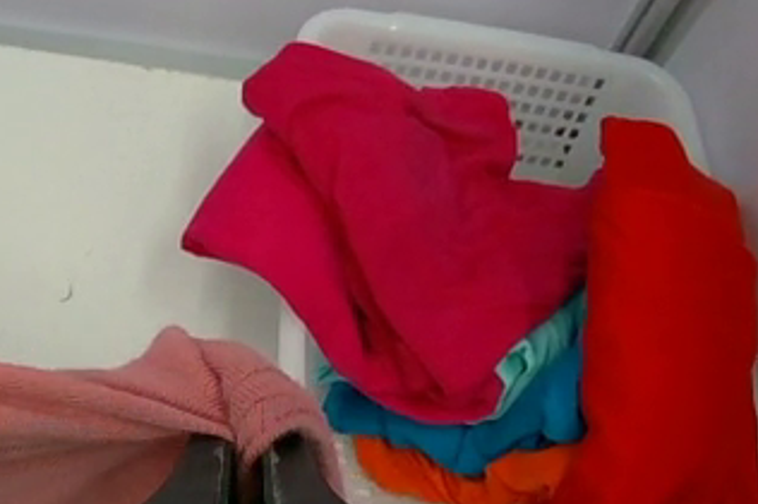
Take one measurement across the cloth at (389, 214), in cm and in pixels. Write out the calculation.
Physical size ≈ 18.3 cm
Edge pixels: (262, 127), (542, 319)
Size in pixels = sqrt((542 - 262)^2 + (319 - 127)^2) = 340 px
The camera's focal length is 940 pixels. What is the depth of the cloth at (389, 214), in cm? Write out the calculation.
Depth = focal length * physical size / size in pixels = 940 * 18.3 / 340 = 50.6 cm
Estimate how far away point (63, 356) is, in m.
0.572
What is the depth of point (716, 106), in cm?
58.7
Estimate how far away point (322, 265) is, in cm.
48.7
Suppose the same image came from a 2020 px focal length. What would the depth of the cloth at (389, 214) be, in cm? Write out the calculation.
Depth = focal length * physical size / size in pixels = 2020 * 18.3 / 340 = 108.7 cm
